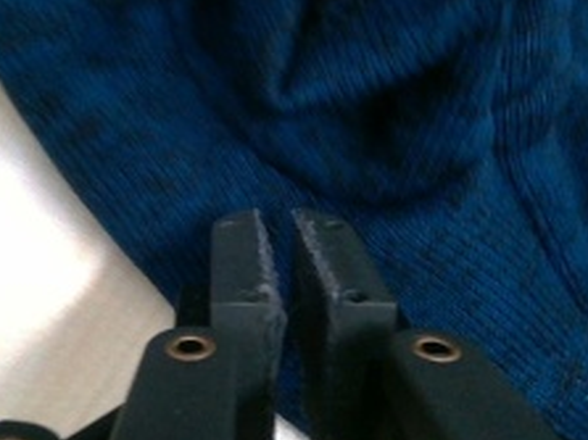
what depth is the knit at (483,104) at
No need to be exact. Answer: Approximately 11 centimetres
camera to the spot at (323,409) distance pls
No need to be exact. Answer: Approximately 8 centimetres
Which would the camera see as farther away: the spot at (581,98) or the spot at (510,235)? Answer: The spot at (581,98)
